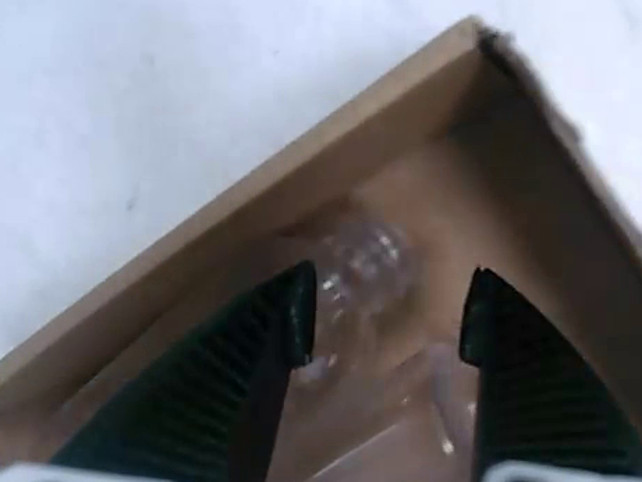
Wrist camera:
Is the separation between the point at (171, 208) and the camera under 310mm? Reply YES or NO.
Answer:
YES
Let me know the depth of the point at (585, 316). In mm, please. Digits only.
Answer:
160
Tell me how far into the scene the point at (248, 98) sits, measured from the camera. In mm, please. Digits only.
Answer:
180
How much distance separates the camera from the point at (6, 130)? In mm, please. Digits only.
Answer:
218
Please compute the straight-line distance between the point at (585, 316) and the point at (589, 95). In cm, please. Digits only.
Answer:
5.6
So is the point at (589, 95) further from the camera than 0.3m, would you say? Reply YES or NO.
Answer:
NO
